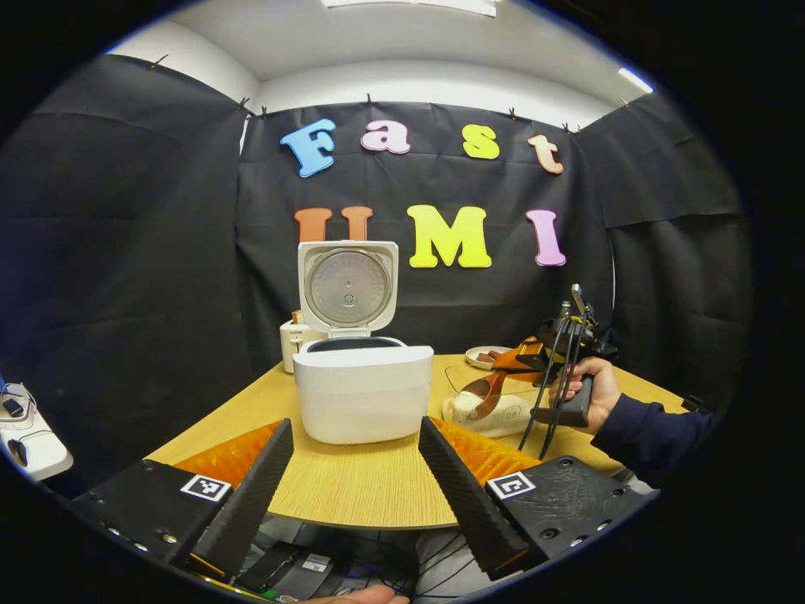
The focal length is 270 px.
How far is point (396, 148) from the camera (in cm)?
97.2
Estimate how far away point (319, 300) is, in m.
0.588
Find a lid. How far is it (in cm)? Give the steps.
Position in the image: (348, 269)
Endpoints: (298, 288), (396, 288)
Apparent size = 396 - 298 = 98 px
Physical size ~ 21.8 cm
Depth = focal length * physical size / apparent size = 270 * 21.8 / 98 = 60.1 cm
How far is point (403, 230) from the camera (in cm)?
102.0
